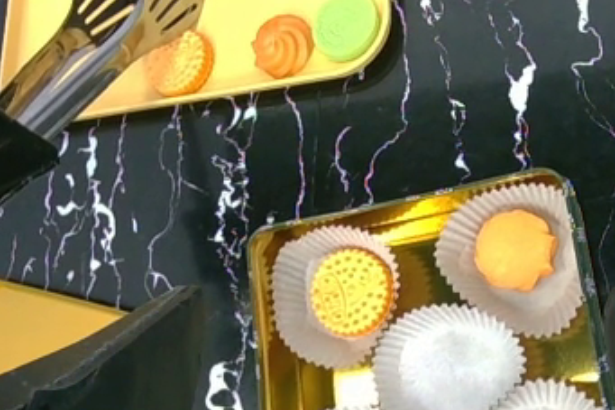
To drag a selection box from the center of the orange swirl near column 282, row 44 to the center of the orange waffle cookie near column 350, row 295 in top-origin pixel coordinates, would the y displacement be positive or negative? Positive
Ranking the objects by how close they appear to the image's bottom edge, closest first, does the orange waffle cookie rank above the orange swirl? Yes
